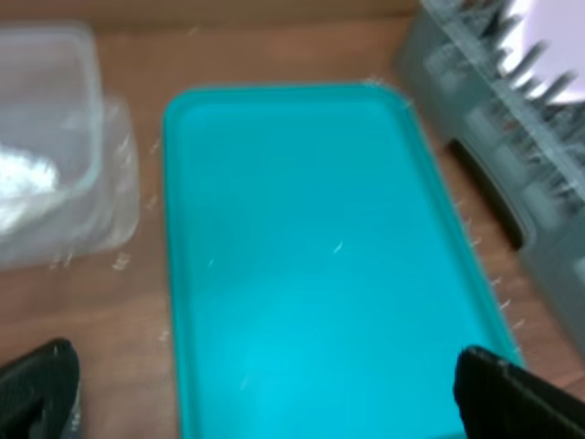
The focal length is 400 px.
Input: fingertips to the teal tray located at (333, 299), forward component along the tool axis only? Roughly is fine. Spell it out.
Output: Twenty-four centimetres.
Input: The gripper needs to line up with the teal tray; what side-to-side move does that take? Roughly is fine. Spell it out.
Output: Right by six centimetres.
